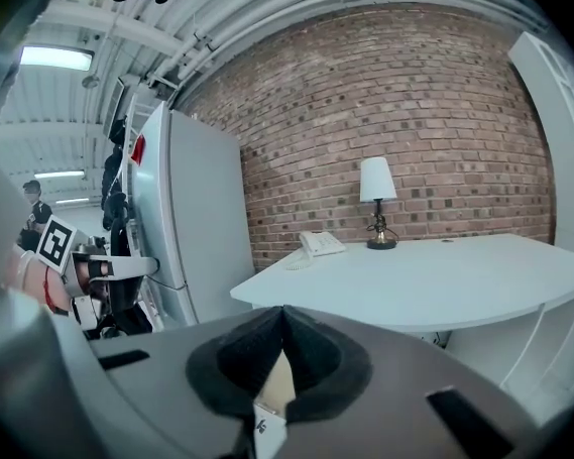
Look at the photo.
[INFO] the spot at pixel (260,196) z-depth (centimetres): 99.1
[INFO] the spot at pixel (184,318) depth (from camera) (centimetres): 53.3
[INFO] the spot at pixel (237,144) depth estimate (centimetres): 92.7
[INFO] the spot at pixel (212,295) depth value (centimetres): 67.7
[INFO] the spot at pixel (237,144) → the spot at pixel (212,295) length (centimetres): 93.7
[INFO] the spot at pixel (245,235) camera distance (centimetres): 96.5
